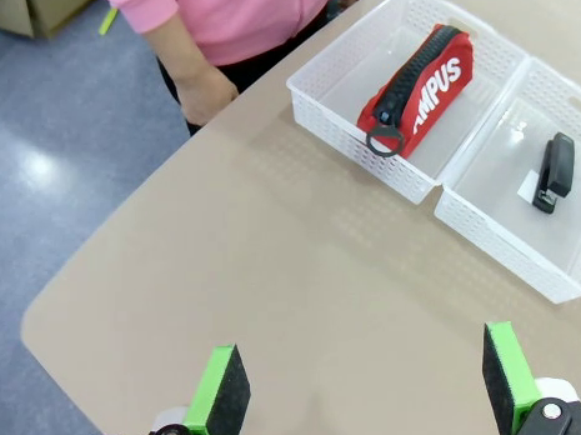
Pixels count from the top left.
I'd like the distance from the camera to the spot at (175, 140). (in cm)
165.3 cm
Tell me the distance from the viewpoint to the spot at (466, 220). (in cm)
48.5 cm
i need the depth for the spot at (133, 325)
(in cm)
46.5 cm
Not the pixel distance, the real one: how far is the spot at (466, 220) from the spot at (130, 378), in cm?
40.8 cm
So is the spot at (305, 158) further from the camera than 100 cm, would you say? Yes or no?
no
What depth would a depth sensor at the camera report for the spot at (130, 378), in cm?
44.1 cm
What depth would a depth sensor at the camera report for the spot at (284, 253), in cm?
50.4 cm
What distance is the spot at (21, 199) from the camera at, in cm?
154.1 cm
